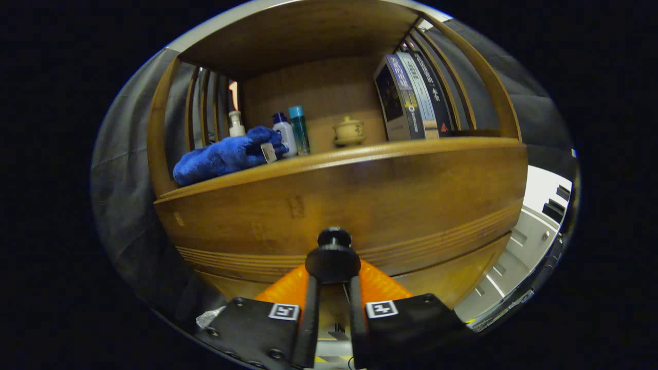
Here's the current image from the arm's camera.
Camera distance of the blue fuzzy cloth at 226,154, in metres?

0.186

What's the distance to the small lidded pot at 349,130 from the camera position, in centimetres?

38.7

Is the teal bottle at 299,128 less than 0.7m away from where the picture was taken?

yes

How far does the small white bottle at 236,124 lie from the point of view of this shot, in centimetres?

37.6

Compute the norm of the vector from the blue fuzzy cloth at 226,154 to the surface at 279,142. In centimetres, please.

15.3

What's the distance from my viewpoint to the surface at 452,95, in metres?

0.217

